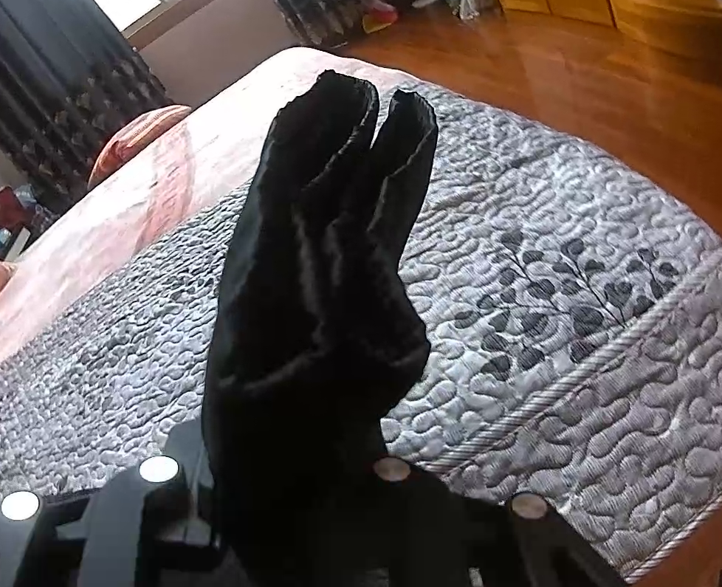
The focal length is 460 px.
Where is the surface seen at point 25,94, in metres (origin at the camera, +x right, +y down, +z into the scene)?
(-2.330, -1.433, 2.337)

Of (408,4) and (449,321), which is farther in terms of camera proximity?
(408,4)

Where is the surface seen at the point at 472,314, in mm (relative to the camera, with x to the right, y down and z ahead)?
(101, 19, 399)

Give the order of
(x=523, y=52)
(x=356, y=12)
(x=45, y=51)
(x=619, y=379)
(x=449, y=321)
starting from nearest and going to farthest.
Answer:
(x=619, y=379), (x=449, y=321), (x=523, y=52), (x=45, y=51), (x=356, y=12)

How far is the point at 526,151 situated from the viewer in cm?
50.6

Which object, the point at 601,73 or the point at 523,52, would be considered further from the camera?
the point at 523,52

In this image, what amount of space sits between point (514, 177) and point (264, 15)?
307.9 centimetres

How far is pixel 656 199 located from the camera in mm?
377

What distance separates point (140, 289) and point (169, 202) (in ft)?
1.04

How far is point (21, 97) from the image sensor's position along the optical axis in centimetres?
233.1

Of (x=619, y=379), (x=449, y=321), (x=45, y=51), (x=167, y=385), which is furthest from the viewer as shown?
(x=45, y=51)

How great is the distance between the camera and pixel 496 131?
1.828ft

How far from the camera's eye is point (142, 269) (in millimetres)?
756

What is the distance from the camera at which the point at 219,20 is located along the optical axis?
8.837ft

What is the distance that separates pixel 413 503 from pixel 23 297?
1.39m

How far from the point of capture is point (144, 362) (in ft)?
1.84

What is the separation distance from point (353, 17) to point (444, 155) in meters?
3.03

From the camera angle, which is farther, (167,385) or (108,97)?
(108,97)

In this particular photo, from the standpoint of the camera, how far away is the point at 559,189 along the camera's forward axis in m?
0.45

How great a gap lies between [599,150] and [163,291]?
654 mm

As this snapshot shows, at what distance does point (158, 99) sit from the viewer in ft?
9.07

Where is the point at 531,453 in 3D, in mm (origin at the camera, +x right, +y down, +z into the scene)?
(129, 117, 304)

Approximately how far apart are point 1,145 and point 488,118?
3.48m
